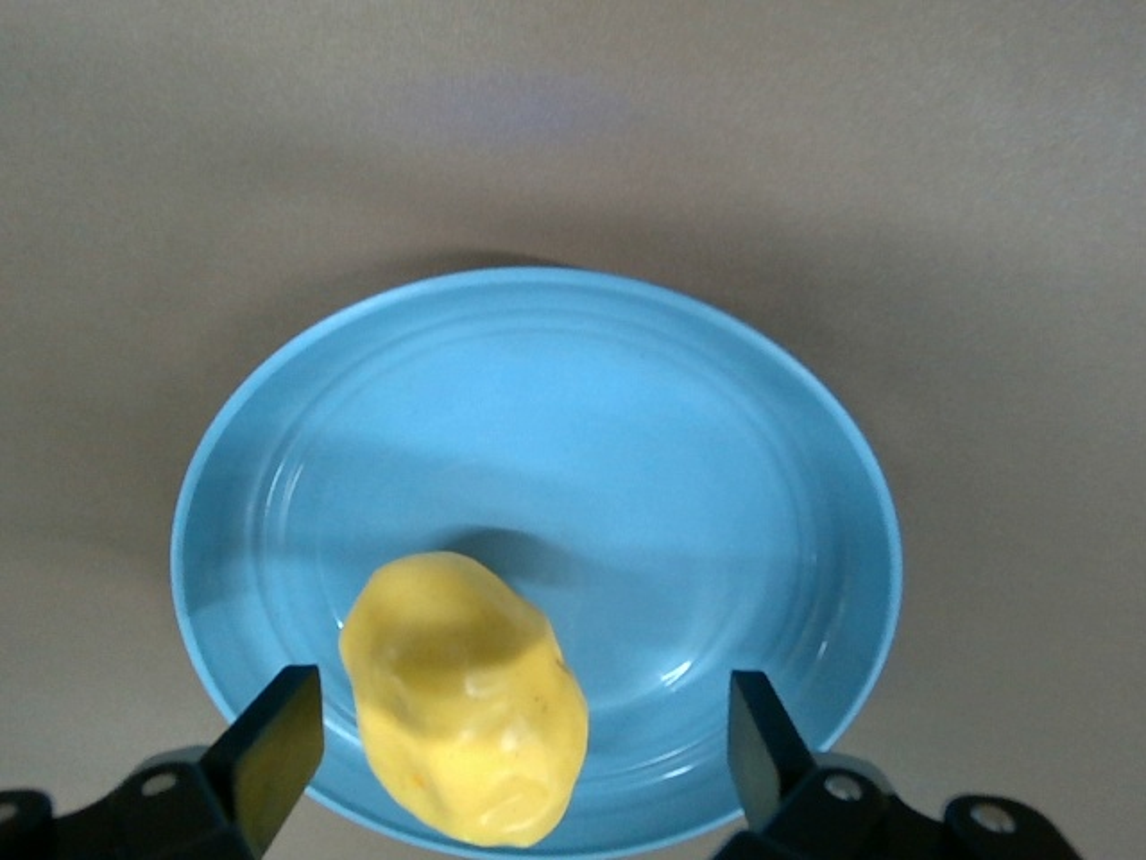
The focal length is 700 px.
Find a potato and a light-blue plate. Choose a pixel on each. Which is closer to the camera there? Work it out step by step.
Potato: at (471, 715), depth ≈ 16.4 cm
Light-blue plate: at (718, 468), depth ≈ 19.0 cm
Depths: 16.4 < 19.0
Answer: potato
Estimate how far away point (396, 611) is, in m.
0.168
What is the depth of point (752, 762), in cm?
12.7
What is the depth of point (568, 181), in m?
0.166
